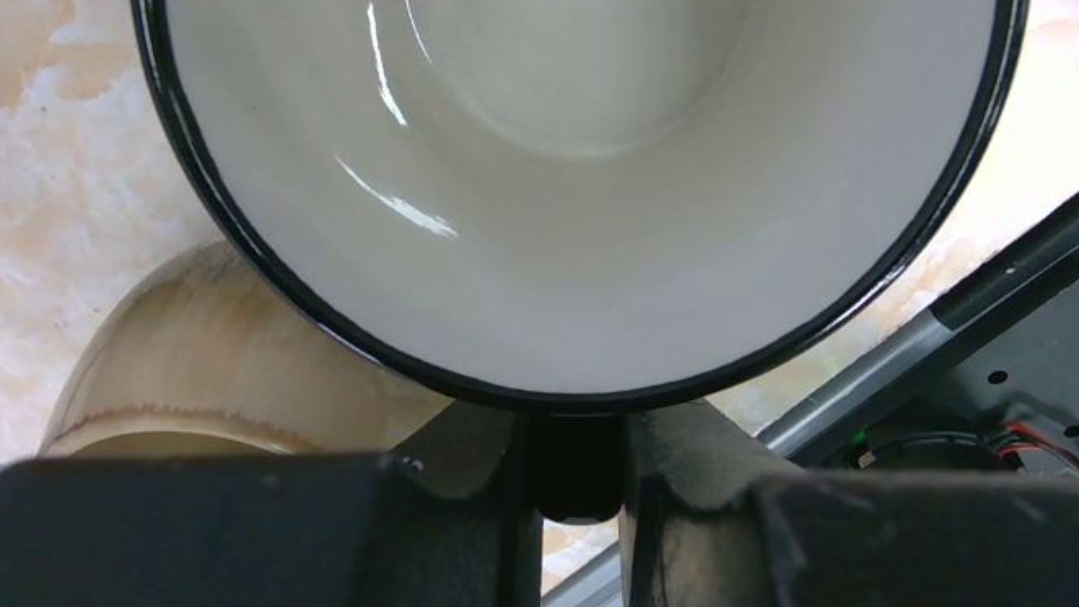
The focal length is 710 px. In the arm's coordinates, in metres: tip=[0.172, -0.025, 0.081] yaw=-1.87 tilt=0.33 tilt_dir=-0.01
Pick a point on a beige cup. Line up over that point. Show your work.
Beige cup: pixel (210, 376)
Spot straight below the gripper: (608, 184)
Offset right in the image: about -0.075 m
Offset up in the image: about -0.003 m
Image right, in the arm's axes = (cos(yaw), sin(yaw)) = (cos(-1.87), sin(-1.87)) = (-0.295, -0.956)
Image up, in the arm's axes = (-sin(yaw), cos(yaw)) = (0.956, -0.295)
Move = offset right * image right + offset up * image up = -0.075 * (-0.295, -0.956) + (-0.003) * (0.956, -0.295) = (0.019, 0.073) m
Target = tip + move = (0.172, -0.025) + (0.019, 0.073) = (0.191, 0.048) m
Distance to move = sqrt(0.019^2 + 0.073^2) = 0.075 m
Lined up before moving (within 0.02 m)? 0.075 >= 0.02, so no
